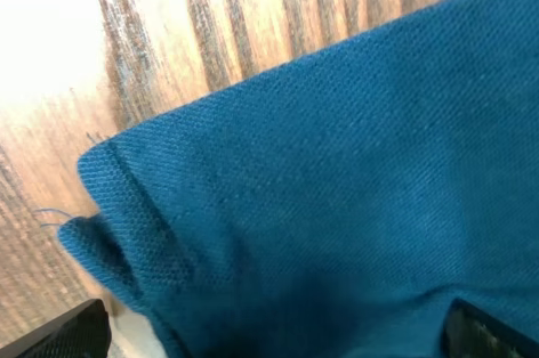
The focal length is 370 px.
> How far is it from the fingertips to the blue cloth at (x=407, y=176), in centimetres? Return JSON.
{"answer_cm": 4.8}
